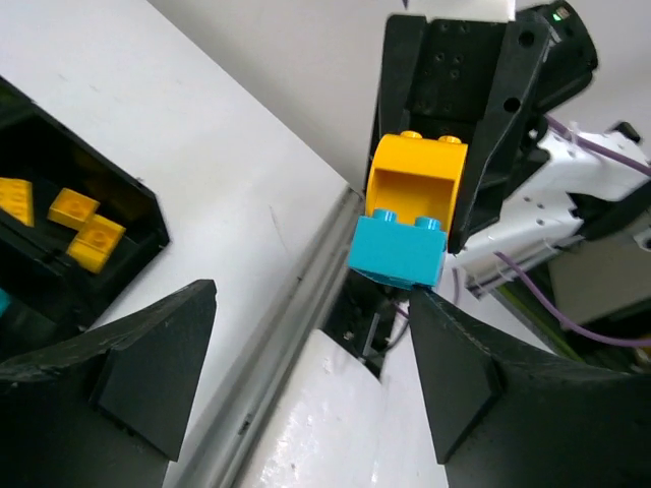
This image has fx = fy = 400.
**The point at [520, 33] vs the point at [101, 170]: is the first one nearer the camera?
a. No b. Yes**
b. Yes

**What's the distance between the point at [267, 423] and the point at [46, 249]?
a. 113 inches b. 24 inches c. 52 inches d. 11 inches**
d. 11 inches

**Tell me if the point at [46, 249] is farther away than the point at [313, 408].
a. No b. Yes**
a. No

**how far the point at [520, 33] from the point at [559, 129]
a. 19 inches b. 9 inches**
b. 9 inches

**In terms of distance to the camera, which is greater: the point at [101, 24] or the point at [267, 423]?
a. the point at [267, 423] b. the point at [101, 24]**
b. the point at [101, 24]

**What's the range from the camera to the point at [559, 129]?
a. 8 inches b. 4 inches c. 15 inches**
c. 15 inches

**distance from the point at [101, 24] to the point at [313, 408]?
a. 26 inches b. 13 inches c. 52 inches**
a. 26 inches

